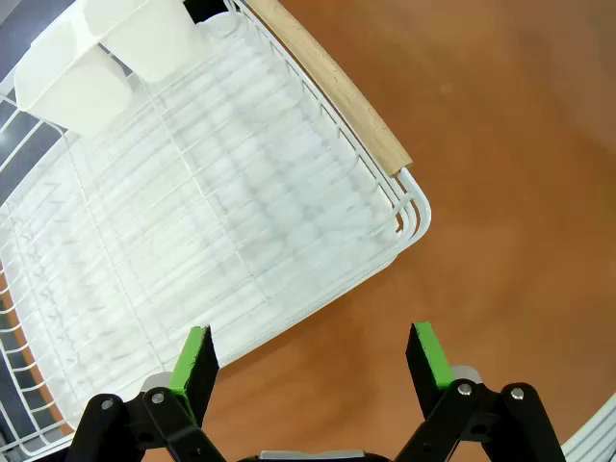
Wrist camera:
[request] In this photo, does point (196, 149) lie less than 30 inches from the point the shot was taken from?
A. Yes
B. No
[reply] A.
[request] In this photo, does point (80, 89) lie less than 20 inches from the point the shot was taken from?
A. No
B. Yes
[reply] B.
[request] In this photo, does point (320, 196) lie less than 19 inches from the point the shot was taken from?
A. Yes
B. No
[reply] A.
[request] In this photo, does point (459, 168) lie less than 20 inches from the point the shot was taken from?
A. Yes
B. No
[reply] A.
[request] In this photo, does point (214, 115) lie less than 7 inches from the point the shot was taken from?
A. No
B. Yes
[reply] A.
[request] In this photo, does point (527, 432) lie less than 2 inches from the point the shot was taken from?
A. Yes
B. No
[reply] B.
